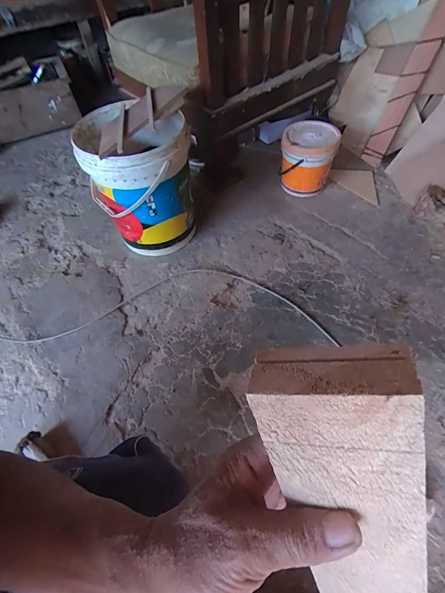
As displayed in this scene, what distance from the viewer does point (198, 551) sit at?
159mm

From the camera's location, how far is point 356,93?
1260 millimetres

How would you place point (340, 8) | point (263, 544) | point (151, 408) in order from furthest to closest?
point (340, 8)
point (151, 408)
point (263, 544)

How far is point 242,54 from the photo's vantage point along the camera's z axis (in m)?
0.993

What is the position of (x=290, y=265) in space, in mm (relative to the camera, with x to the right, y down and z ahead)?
(221, -101, 969)

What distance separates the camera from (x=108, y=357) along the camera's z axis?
0.812 m

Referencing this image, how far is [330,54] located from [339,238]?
0.773m

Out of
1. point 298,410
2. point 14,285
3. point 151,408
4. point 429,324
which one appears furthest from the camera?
point 14,285

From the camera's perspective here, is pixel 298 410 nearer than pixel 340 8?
Yes

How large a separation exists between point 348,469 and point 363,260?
0.935 metres

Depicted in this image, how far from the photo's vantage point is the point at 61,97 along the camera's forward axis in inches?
54.48

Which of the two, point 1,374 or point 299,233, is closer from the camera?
point 1,374

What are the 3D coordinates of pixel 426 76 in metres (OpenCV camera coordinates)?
(0.768, -0.830, 1.123)

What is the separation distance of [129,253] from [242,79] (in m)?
0.738

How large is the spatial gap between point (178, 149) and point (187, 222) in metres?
0.253

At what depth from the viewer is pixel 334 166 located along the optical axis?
1.234 metres

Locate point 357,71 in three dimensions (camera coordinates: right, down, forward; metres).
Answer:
(0.568, -0.944, 1.249)

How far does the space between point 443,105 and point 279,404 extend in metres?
1.424

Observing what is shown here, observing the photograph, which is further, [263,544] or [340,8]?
[340,8]

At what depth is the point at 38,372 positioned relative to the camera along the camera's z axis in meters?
0.788

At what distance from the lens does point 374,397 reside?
117mm

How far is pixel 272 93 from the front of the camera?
1.056m

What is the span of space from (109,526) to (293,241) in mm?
952
